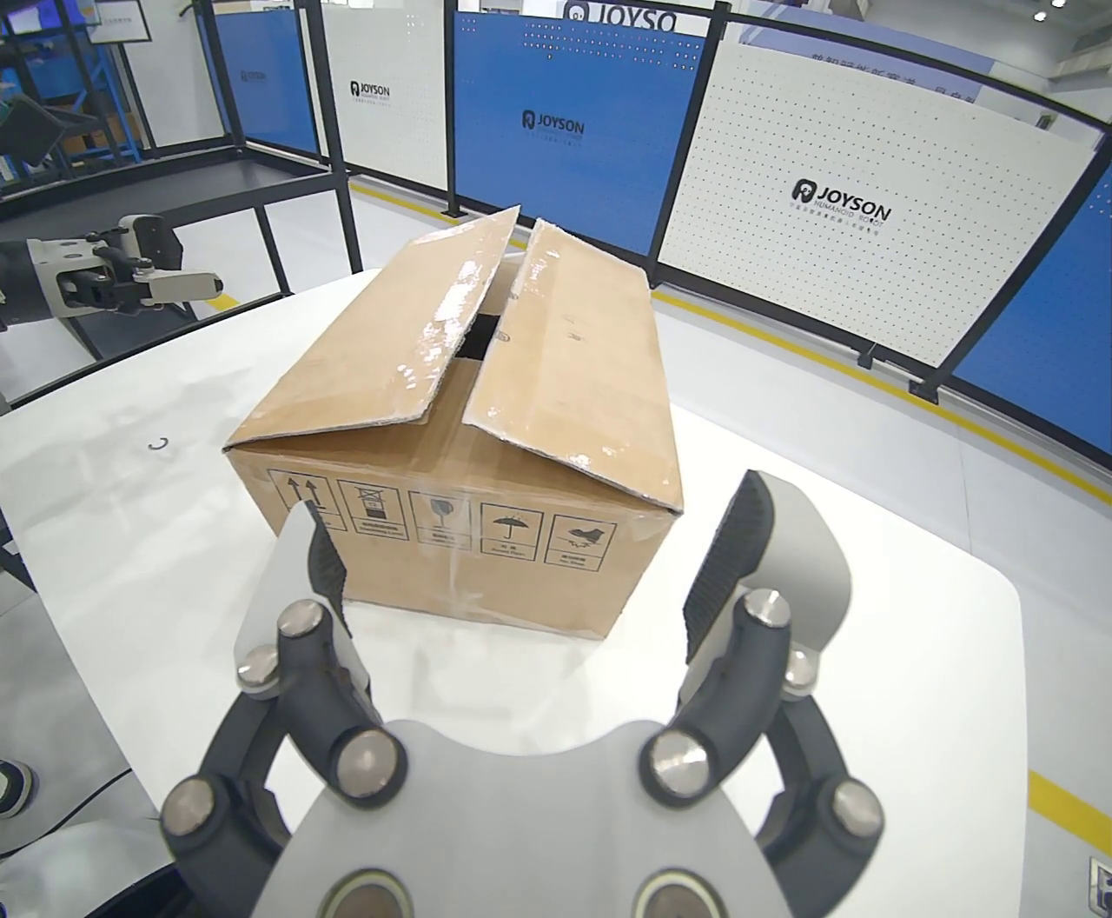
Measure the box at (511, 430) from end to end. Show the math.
Actual span ≈ 36.6 cm
Edges: (359, 599), (646, 282)
Span in pixels = √((646 - 359)² + (599 - 282)²) = 428 px
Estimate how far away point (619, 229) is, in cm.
235.7
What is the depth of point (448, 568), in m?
0.275
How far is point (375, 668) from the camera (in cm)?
29.9
